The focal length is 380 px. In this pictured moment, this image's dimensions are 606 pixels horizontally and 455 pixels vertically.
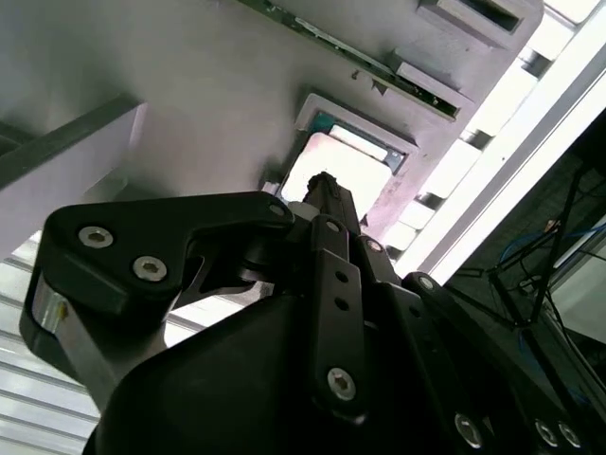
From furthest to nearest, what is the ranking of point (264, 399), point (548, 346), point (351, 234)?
point (548, 346)
point (351, 234)
point (264, 399)

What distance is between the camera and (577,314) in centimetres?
117.7

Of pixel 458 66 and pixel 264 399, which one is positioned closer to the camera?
pixel 264 399

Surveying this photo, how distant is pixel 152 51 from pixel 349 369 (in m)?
0.162

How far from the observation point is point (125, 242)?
7.8 centimetres

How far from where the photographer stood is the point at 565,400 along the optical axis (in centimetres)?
75.5

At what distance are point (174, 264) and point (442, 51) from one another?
0.148m

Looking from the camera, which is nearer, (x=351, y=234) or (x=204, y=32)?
(x=351, y=234)

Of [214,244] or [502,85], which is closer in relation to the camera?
[214,244]

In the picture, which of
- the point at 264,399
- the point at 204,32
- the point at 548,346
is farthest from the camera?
the point at 548,346

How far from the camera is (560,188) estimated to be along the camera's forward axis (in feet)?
3.631

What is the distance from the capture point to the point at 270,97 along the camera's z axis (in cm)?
17.6

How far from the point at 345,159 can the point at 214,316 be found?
0.502 ft

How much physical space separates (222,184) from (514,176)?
15.6 centimetres

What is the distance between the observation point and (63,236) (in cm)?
7.2

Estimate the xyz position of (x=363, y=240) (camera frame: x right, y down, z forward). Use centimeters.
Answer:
(2.1, 0.5, 13.0)

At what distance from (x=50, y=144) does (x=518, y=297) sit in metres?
1.419

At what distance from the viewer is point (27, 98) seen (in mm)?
181

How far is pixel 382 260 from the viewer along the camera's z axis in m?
0.125

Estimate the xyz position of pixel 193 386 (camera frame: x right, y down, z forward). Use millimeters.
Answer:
(-18, 26, 61)

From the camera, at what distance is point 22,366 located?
301 millimetres

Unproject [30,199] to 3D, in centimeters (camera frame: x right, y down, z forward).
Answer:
(-8.6, -0.8, 11.7)

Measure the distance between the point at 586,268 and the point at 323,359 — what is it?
4.287 ft
